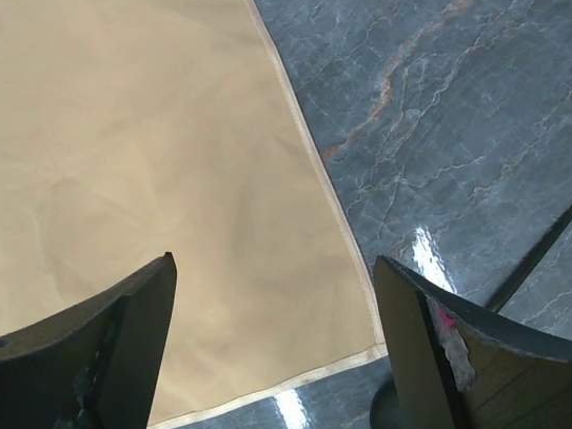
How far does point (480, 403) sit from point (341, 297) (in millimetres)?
236

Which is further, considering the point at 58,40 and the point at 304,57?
the point at 58,40

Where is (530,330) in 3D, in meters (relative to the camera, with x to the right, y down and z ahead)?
(0.049, 0.023, 0.082)

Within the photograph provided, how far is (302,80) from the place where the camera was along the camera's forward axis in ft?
1.017

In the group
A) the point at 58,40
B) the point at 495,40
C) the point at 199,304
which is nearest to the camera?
the point at 495,40

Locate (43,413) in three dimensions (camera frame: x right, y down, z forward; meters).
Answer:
(-0.039, 0.032, 0.066)

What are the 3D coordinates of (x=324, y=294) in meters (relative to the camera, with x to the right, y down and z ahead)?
(0.029, 0.060, 0.310)

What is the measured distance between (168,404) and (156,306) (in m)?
0.259

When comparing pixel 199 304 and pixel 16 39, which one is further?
pixel 16 39

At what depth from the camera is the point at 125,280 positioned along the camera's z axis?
115 mm

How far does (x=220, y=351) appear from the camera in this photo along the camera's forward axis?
0.330 metres

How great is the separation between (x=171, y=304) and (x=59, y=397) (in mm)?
69

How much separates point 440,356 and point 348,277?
0.217m

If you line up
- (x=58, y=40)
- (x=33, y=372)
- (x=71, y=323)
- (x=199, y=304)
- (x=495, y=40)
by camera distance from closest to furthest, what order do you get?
(x=33, y=372), (x=71, y=323), (x=495, y=40), (x=199, y=304), (x=58, y=40)

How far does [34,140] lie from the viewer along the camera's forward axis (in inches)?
14.34

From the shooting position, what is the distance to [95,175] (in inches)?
13.82

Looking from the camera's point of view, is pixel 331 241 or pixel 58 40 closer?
pixel 331 241

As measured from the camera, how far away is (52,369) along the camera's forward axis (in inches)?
2.67

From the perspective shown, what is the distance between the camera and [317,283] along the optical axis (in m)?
0.311

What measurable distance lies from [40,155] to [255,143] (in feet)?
0.662

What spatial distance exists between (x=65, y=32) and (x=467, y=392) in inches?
16.05

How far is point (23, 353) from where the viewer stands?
0.066 m

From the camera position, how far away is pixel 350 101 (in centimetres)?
30.3
